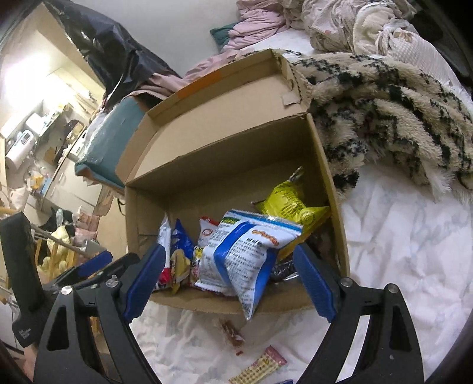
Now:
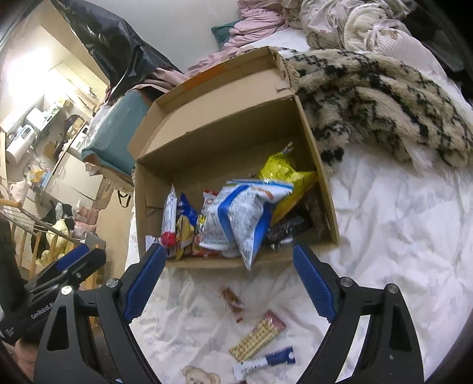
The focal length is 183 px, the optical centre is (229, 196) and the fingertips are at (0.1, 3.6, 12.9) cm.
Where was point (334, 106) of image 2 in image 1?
[349, 122]
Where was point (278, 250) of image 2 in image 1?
[282, 288]
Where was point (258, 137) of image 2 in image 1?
[263, 158]
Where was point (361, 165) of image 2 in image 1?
[377, 190]
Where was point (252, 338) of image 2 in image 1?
[253, 371]
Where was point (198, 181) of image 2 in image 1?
[195, 205]
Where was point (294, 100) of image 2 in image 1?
[306, 119]
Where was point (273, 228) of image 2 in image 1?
[277, 266]
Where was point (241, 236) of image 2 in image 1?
[241, 289]
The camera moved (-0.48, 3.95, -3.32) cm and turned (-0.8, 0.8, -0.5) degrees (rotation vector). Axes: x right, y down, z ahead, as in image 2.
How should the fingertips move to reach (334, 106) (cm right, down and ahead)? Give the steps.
In image 1: (349, 122)
Lens distortion: too large to triangulate
Estimated depth ~ 22.6 cm
Right of the camera ~ 16.6 cm
Down from the camera ~ -14.1 cm
Offset = (right, down, depth) - fingertips = (16.6, -14.1, 22.6) - (0.1, 3.6, 12.9) = (16.5, -17.7, 9.7) cm
Between the fingers? no
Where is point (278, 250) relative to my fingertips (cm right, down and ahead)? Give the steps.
In image 1: (282, 288)
Lens distortion: too large to triangulate
Estimated depth ~ 22.6 cm
Right of the camera ~ 6.5 cm
Down from the camera ~ 7.0 cm
Offset = (right, down, depth) - fingertips = (6.5, 7.0, 22.6) - (0.1, 3.6, 12.9) = (6.4, 3.4, 9.7) cm
Between the fingers? no
